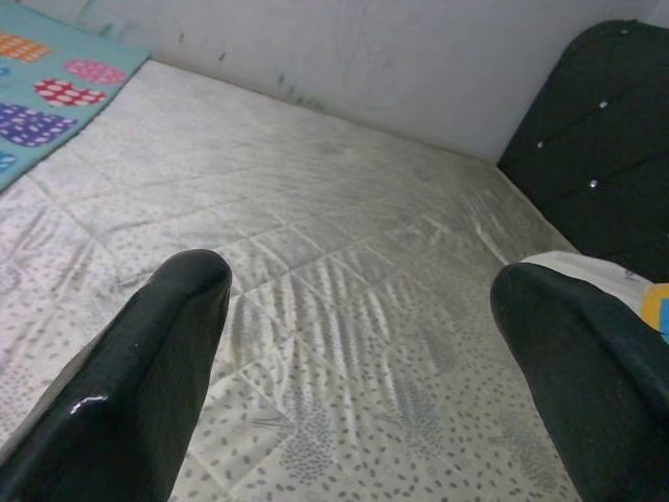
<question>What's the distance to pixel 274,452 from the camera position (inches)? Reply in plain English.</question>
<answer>The camera is separated from pixel 274,452 by 16.6 inches.</answer>
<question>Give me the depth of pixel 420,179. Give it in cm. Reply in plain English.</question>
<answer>In this image, the depth of pixel 420,179 is roughly 117.9 centimetres.</answer>
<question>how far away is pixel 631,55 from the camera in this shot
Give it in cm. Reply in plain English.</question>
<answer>Measured from the camera, pixel 631,55 is 112.6 centimetres away.</answer>
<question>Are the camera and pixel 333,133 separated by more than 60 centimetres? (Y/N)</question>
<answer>Y</answer>
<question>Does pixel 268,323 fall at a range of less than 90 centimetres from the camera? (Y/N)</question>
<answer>Y</answer>
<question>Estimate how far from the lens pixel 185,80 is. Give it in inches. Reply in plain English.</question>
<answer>Pixel 185,80 lies at roughly 45.6 inches from the camera.</answer>
